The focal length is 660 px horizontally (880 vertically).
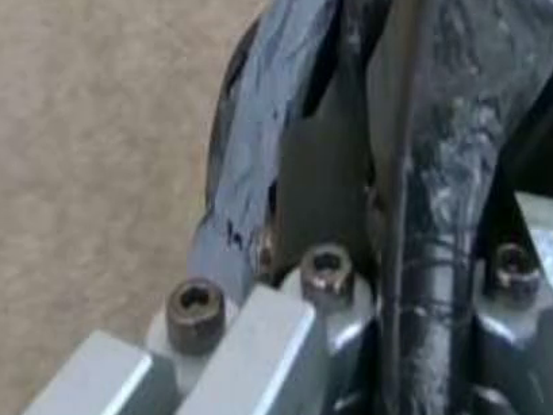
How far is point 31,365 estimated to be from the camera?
0.290 metres

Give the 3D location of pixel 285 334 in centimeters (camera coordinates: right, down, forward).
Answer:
(0.1, 1.2, 8.5)

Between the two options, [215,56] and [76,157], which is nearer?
[76,157]

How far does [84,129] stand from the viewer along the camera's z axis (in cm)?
30.9

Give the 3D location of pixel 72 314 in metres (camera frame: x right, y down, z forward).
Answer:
(-0.089, 0.034, 0.300)

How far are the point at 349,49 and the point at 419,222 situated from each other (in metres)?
0.040

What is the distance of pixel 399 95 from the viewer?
0.099m

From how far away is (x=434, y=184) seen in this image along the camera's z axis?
0.096 m

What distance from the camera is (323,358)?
0.092m

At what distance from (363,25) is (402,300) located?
45 mm

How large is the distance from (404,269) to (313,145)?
0.032 meters

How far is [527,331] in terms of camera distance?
0.092 meters

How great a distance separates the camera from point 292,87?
0.462 ft

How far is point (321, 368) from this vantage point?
0.091 meters

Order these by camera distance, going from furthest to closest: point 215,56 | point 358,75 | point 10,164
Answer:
point 215,56
point 10,164
point 358,75

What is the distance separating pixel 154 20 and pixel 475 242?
0.847 ft

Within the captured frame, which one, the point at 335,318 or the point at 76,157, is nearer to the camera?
the point at 335,318

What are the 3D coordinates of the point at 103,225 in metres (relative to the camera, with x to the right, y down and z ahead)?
(-0.078, 0.005, 0.309)

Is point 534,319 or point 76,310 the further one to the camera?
point 76,310

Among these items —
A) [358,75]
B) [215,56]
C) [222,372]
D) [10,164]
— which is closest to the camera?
[222,372]

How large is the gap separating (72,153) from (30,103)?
0.081 ft

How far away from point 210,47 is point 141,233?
0.259 feet

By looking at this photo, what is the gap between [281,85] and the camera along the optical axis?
5.69 inches
